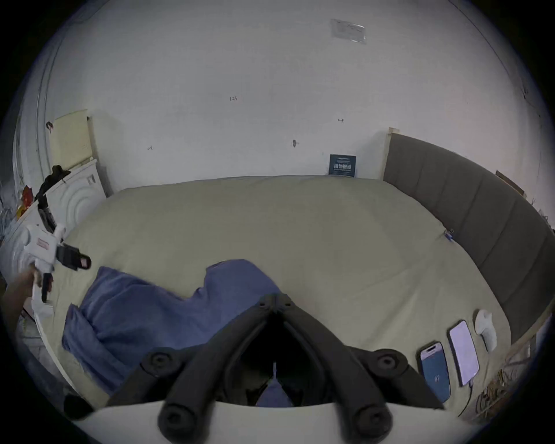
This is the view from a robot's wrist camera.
Please report the distance between the lens and pixel (199, 187). A rough figure will do. Answer: 32 inches.
Estimate the camera's range to pixel (185, 257). A rough figure will do. Answer: 16 inches.
How much distance separates the camera from pixel (232, 250)? A rough figure will do. Answer: 17 inches.
Pixel (329, 233) closer than 10 inches to the lens? Answer: No.
